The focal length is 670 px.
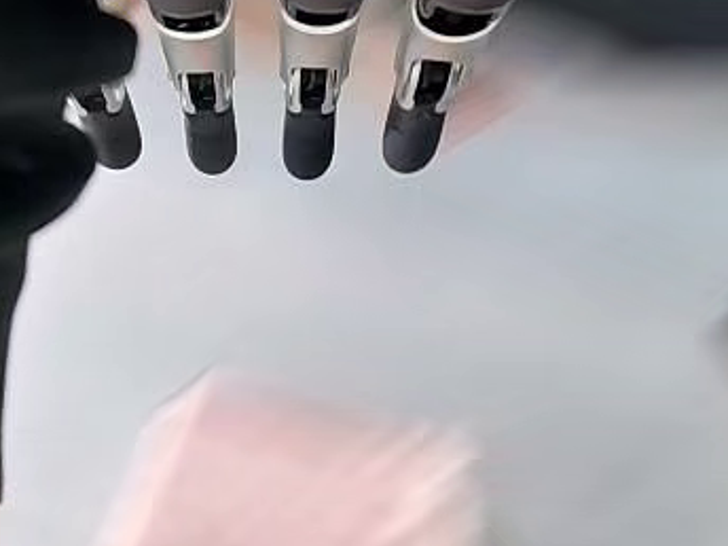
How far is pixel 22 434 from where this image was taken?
749mm

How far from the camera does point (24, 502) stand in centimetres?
67.8

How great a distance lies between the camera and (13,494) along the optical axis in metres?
0.685

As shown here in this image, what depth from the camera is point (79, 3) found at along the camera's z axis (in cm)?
7.5
